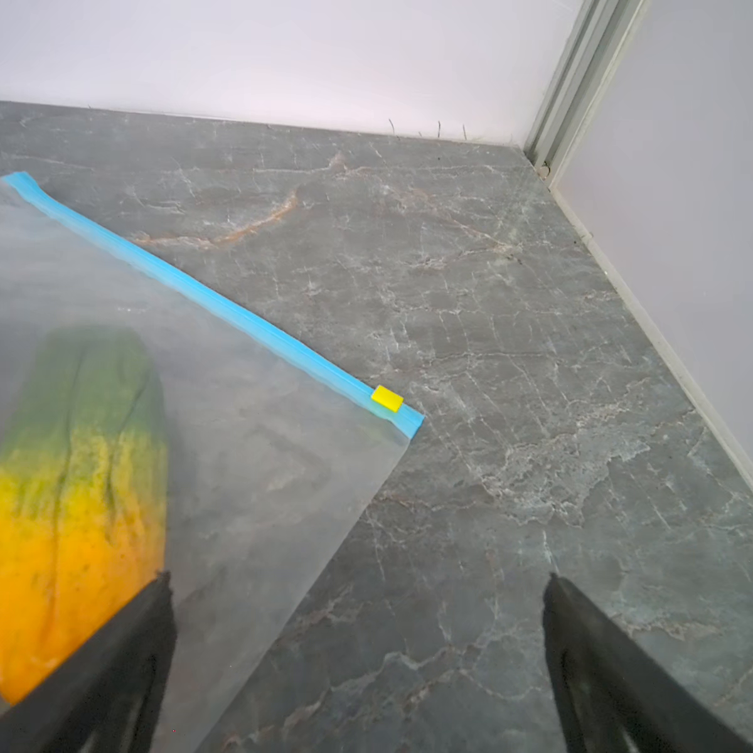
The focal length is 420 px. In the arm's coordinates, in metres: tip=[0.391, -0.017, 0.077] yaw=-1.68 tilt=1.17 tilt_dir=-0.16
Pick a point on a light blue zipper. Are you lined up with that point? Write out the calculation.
Light blue zipper: pixel (282, 343)
Going straight down, the gripper lands at: (332, 652)
Error right in the image ~ -0.030 m
Error up in the image ~ 0.127 m
Image right, in the arm's axes = (cos(yaw), sin(yaw)) = (cos(-1.68), sin(-1.68)) = (-0.109, -0.994)
Image up, in the arm's axes = (-sin(yaw), cos(yaw)) = (0.994, -0.109)
Move = error right * image right + error up * image up = -0.030 * (-0.109, -0.994) + 0.127 * (0.994, -0.109) = (0.130, 0.016) m
New position = tip + move = (0.391, -0.017) + (0.130, 0.016) = (0.521, -0.001) m
Length of the move = sqrt(0.130**2 + 0.016**2) = 0.131 m
Lined up (within 0.02 m)? 0.131 >= 0.02, so no
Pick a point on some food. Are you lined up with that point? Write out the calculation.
Food: pixel (73, 519)
Going straight down, the gripper lands at: (332, 652)
Error right in the image ~ -0.087 m
Error up in the image ~ 0.031 m
Image right, in the arm's axes = (cos(yaw), sin(yaw)) = (cos(-1.68), sin(-1.68)) = (-0.109, -0.994)
Image up, in the arm's axes = (-sin(yaw), cos(yaw)) = (0.994, -0.109)
Move = error right * image right + error up * image up = -0.087 * (-0.109, -0.994) + 0.031 * (0.994, -0.109) = (0.040, 0.083) m
New position = tip + move = (0.391, -0.017) + (0.040, 0.083) = (0.431, 0.066) m
Length of the move = sqrt(0.040**2 + 0.083**2) = 0.092 m
Lined up (within 0.02 m)? 0.092 >= 0.02, so no
